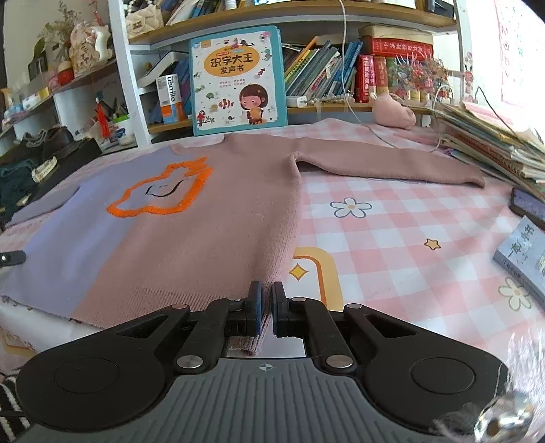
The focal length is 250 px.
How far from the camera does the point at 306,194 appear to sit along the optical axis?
29.0 centimetres

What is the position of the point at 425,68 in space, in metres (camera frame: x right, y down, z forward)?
(0.440, -0.429, 0.485)

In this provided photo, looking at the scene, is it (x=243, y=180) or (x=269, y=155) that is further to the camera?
(x=269, y=155)

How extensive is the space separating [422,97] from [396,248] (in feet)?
1.984

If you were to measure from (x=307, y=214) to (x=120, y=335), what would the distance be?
0.214 meters

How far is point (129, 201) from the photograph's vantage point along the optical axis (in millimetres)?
321

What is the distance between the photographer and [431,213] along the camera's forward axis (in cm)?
22.8

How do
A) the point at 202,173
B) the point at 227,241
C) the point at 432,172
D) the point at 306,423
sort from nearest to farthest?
the point at 306,423 → the point at 227,241 → the point at 432,172 → the point at 202,173

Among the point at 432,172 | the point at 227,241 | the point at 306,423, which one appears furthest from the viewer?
the point at 432,172

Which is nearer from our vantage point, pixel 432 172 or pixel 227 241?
pixel 227 241

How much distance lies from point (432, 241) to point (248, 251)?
0.547ft

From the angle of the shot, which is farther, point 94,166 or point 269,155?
point 94,166

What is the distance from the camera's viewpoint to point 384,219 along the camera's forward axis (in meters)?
0.232

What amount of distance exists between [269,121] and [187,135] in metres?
0.243

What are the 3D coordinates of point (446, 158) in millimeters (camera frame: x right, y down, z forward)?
(299, -111, 328)

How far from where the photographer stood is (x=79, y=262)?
0.218 meters

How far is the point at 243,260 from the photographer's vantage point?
0.190 metres

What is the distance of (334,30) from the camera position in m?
0.586

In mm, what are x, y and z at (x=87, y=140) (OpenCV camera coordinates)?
(-599, -295, 679)

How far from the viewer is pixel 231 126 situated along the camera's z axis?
604 millimetres

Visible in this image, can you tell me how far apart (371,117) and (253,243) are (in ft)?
1.779

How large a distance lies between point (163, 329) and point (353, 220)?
20.8 centimetres

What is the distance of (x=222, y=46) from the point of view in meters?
0.533
